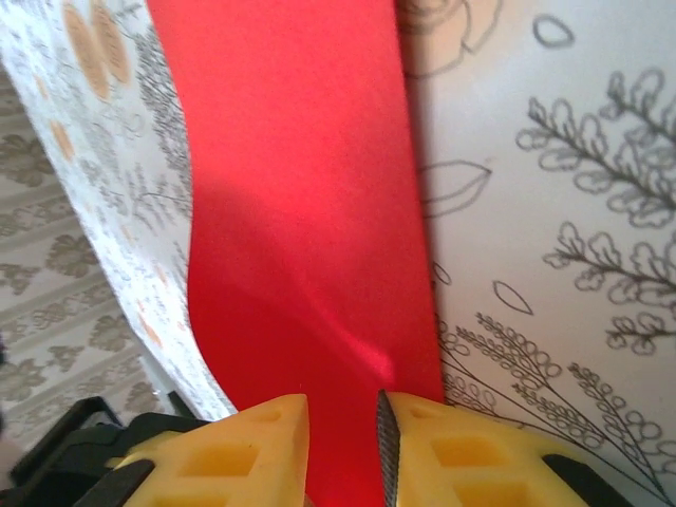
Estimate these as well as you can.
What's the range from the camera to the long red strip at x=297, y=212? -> 98 mm
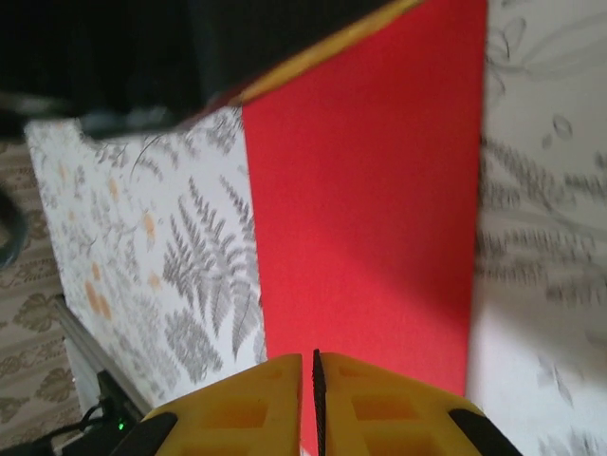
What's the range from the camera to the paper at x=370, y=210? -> 117 mm
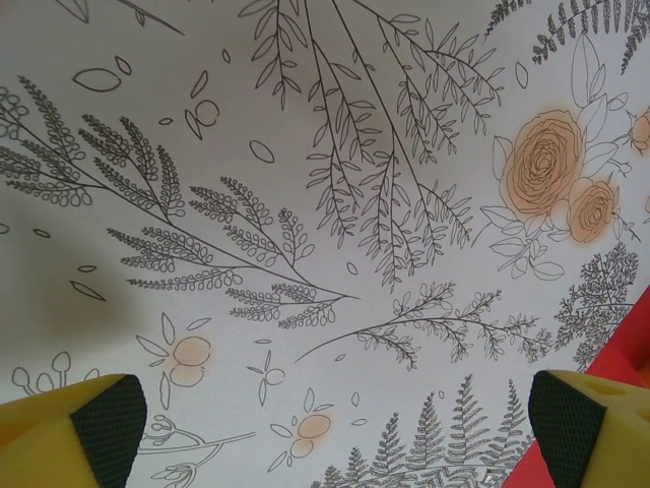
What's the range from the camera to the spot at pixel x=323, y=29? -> 100 mm
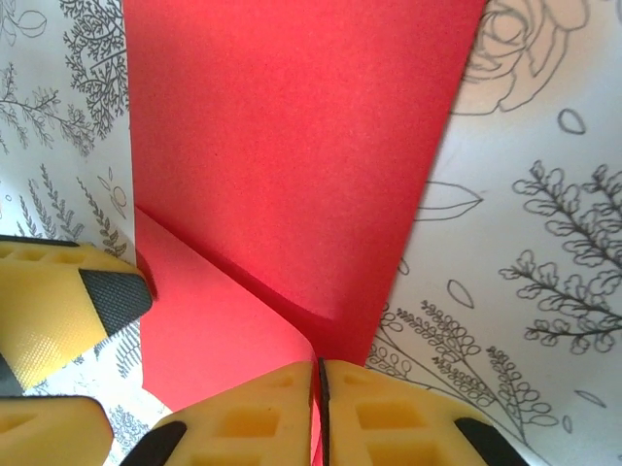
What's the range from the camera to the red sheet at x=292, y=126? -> 87 mm
